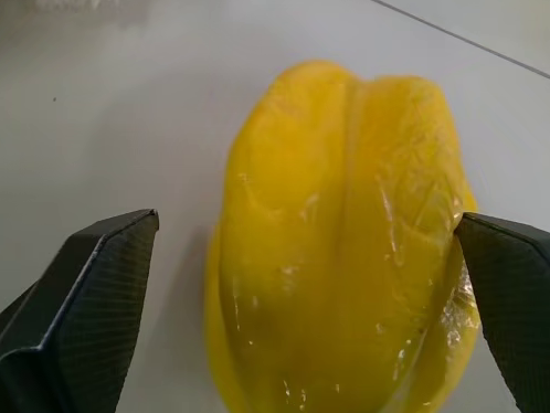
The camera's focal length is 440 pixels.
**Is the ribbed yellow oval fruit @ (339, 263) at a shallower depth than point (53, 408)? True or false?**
False

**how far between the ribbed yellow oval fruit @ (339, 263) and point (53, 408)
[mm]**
Roughly 51 mm.

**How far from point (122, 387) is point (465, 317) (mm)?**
It comes to 68 mm.

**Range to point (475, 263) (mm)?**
Around 82 mm.

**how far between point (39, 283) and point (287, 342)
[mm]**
About 41 mm apart.

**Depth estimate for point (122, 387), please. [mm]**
I'd estimate 74 mm.

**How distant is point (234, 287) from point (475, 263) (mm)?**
They're about 45 mm apart.

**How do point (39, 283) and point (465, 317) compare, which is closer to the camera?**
Point (39, 283) is closest.

